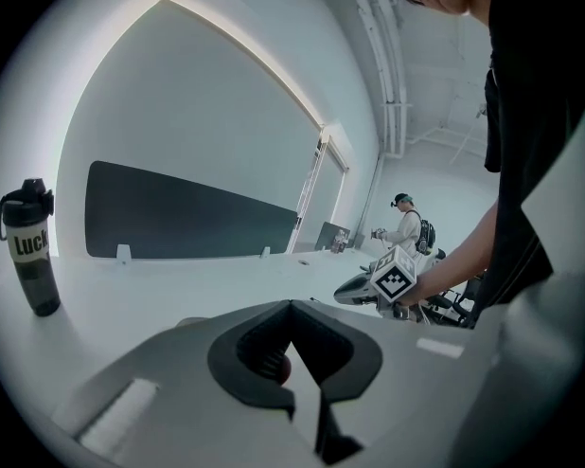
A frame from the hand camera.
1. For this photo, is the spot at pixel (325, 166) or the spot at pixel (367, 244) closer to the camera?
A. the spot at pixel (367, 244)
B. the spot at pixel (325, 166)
B.
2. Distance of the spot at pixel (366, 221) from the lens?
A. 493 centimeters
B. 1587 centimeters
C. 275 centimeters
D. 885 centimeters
C.
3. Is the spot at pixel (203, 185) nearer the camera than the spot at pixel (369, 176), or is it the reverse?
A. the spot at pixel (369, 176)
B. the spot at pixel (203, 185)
B.
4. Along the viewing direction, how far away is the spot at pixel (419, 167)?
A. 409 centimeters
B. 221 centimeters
B.
